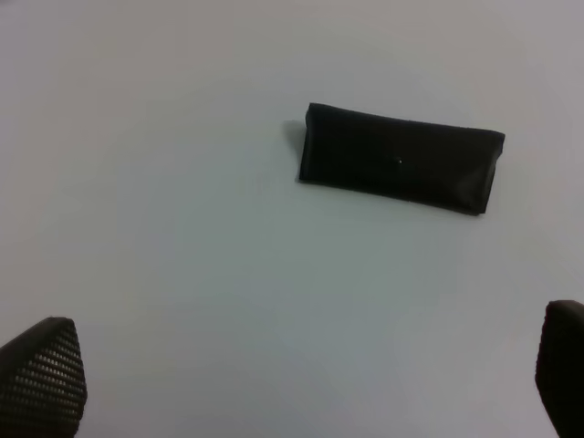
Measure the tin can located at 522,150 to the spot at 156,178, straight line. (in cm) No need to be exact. No tin can in view
